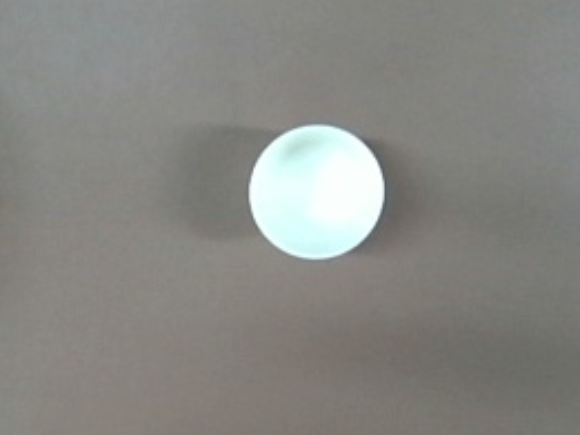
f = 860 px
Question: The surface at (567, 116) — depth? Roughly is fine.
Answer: ~23 in.

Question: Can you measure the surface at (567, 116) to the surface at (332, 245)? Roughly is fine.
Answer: ~7 in.

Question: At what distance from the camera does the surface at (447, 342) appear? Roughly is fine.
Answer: ~24 in.

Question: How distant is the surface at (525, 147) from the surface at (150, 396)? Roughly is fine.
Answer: ~12 in.

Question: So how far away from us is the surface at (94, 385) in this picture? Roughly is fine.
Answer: ~24 in.

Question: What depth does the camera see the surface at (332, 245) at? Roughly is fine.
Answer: ~20 in.

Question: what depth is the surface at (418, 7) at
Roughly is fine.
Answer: ~22 in.

